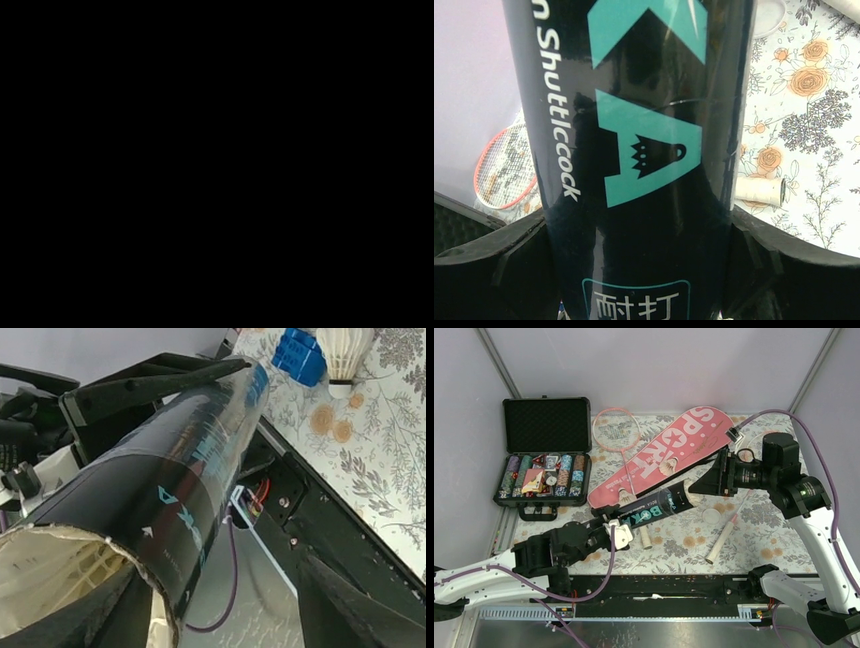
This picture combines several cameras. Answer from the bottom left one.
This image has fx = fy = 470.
<question>Quick one: the shuttlecock at pixel (57,560) nearer the lens than point (368,609)?</question>
<answer>no</answer>
<question>What depth would a depth sensor at the camera report for point (132,395)? Measure in centimeters. Reply in plain English.</question>
<answer>32.1 cm, roughly.</answer>
<question>From the camera's point of view, is point (403,332) more than 34 cm away?</question>
<answer>yes</answer>
